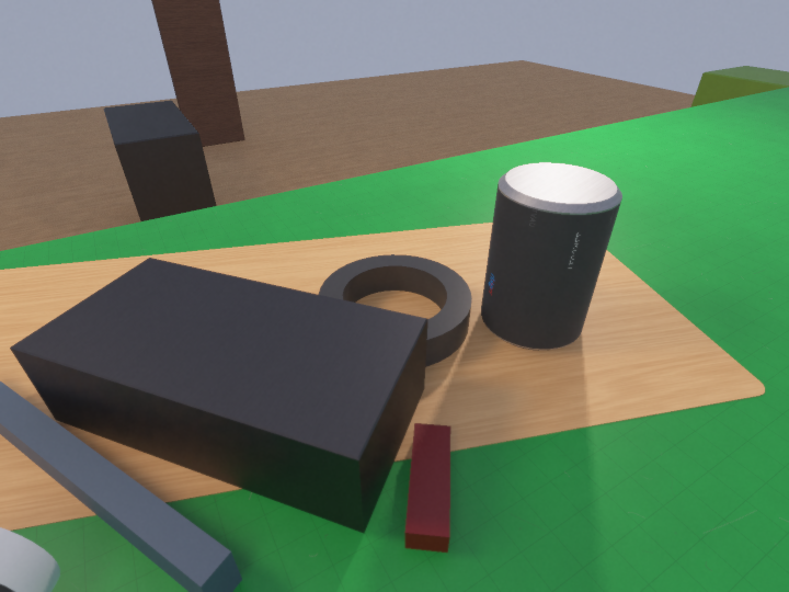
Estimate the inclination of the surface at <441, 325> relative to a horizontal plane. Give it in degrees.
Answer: Approx. 0 deg.
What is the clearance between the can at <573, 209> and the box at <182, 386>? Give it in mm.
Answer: Approx. 72 mm.
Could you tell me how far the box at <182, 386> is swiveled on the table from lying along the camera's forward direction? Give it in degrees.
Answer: Approx. 70 deg.
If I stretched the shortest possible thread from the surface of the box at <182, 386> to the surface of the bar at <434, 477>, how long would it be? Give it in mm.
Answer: Approx. 5 mm.
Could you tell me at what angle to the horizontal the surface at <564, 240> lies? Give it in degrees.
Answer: Approx. 90 deg.
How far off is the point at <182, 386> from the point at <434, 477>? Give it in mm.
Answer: Approx. 128 mm.
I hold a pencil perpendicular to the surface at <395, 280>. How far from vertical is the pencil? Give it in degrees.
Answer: Approx. 90 deg.
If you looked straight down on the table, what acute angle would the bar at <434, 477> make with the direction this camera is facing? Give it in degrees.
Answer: Approx. 6 deg.
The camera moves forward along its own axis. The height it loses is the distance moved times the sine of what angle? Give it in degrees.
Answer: Approx. 35 deg.
